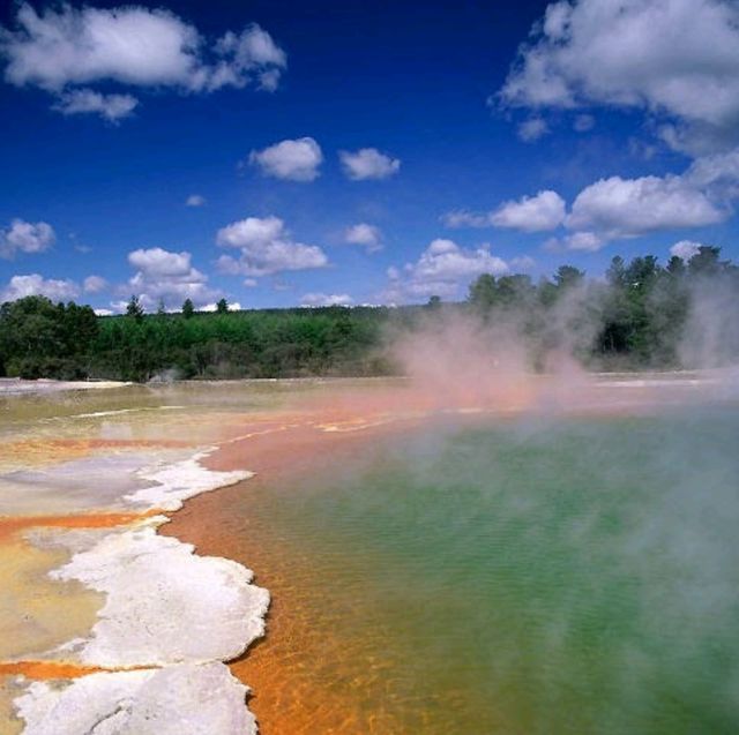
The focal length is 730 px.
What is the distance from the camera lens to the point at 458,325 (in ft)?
115

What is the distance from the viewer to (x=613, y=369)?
30.6m

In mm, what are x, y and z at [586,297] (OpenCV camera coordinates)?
(9964, -3242, 33438)

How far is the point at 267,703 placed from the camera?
4.29 metres

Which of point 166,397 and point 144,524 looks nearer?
point 144,524

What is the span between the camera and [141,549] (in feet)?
22.7

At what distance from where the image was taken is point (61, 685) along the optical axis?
14.0ft

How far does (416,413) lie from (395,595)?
1300 cm

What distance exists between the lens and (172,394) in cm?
2923

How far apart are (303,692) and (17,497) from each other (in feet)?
20.8

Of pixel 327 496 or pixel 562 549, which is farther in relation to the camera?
pixel 327 496

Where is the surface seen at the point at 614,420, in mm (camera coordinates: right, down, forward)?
(5509, 1193, 16312)

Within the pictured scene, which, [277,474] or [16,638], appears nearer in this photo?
[16,638]

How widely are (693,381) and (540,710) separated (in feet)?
76.5

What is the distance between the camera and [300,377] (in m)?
36.1

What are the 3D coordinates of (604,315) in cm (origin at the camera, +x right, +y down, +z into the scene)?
(1028, -227, 3180)

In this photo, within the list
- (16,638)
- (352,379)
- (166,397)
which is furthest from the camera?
(352,379)

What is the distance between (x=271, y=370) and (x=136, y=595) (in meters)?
32.3

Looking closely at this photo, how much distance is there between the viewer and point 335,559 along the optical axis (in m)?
6.80

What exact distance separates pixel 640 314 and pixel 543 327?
4047 mm

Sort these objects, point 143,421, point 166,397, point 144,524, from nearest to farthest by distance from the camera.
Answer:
point 144,524 → point 143,421 → point 166,397

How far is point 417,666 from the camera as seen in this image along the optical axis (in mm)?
4680

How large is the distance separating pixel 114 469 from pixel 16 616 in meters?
5.99
